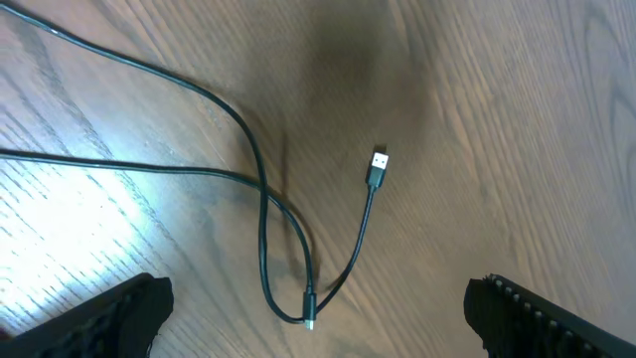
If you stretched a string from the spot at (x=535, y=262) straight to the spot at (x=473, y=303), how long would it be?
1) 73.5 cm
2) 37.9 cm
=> 2
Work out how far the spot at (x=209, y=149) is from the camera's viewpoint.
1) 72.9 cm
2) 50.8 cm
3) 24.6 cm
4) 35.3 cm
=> 3
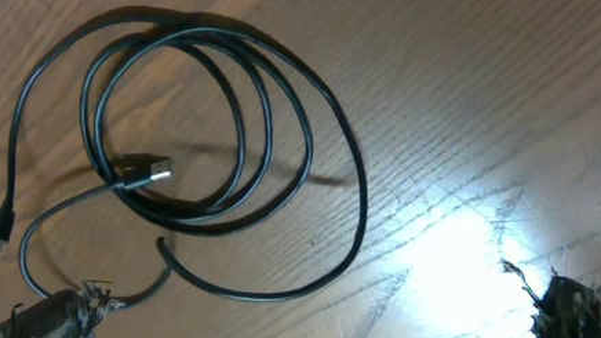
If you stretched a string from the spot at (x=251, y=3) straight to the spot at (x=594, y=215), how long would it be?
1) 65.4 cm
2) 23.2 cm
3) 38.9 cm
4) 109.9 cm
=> 2
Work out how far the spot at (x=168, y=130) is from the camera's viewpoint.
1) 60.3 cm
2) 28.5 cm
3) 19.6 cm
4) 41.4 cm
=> 2
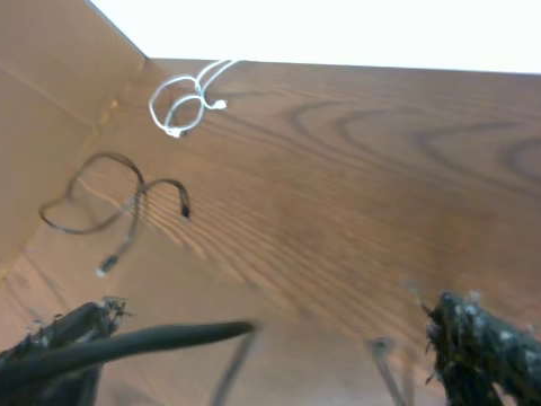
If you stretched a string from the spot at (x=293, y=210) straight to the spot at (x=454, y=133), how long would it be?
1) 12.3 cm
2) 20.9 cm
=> 2
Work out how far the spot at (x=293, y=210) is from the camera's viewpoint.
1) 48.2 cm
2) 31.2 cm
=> 1
